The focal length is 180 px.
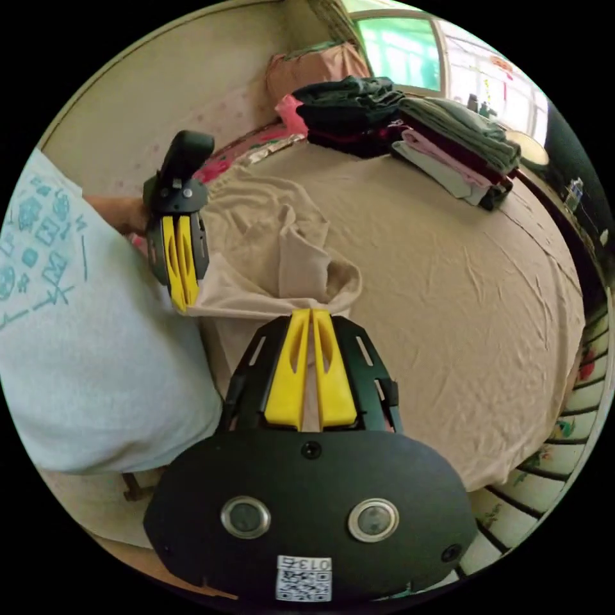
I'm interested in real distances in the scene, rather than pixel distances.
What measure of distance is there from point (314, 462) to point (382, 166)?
0.71m

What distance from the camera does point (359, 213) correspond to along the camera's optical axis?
38.6 cm

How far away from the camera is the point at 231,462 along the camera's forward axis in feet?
0.13

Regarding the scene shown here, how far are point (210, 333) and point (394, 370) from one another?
14.53 inches

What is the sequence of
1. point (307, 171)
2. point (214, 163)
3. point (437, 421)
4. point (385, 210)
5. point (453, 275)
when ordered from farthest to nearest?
point (214, 163) → point (307, 171) → point (385, 210) → point (453, 275) → point (437, 421)

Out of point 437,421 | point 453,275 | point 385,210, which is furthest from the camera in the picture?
point 385,210

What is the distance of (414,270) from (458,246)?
0.459ft

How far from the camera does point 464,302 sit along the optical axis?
259 millimetres

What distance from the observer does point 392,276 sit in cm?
31.2

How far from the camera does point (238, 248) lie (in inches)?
16.62

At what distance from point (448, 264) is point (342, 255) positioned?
226 mm

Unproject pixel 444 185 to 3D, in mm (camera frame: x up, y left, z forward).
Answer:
(373, -401, 350)

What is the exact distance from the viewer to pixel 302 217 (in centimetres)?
40.2

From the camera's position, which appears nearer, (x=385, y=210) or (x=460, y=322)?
(x=460, y=322)

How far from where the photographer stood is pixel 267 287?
0.35 meters

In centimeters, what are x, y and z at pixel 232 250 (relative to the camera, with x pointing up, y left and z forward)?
(16.1, 20.0, 42.6)

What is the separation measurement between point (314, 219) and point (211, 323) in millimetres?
341

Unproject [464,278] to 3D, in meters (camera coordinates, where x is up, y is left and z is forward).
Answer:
(0.069, -0.313, 0.272)

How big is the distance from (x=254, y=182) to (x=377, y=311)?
23.69 inches

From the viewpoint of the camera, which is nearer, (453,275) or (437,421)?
(437,421)

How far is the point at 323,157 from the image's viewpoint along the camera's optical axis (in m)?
0.53

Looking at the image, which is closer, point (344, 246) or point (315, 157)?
point (344, 246)

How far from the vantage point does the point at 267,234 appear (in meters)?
0.41
